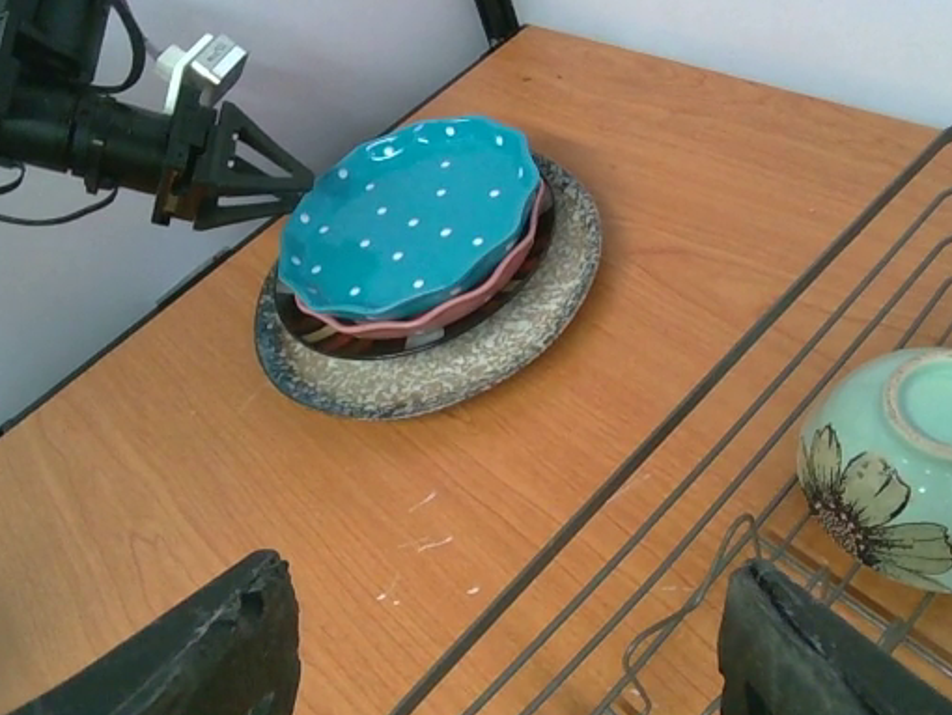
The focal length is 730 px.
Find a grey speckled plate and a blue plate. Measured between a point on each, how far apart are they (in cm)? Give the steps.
Grey speckled plate: pixel (437, 378), depth ≈ 48.6 cm
Blue plate: pixel (413, 219), depth ≈ 52.7 cm
Offset across the image ≈ 11.4 cm
Depth offset = 52.7 - 48.6 = 4.1 cm
Total distance = sqrt(offset across the image^2 + depth offset^2) = sqrt(11.4^2 + 4.1^2) = 12.1 cm
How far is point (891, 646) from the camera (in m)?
0.322
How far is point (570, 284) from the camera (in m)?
0.499
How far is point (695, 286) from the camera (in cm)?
48.7
